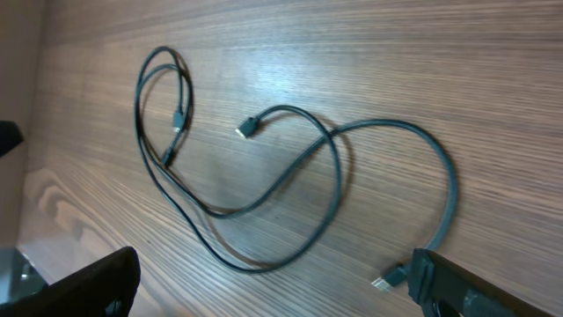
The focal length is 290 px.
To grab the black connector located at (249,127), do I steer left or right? Left.
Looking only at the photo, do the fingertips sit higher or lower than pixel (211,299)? Higher.
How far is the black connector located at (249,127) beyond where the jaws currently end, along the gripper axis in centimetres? 22.5 cm.
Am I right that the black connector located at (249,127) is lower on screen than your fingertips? No.
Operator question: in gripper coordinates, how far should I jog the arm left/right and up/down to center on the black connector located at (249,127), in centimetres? Left 3.3 cm, down 2.8 cm.
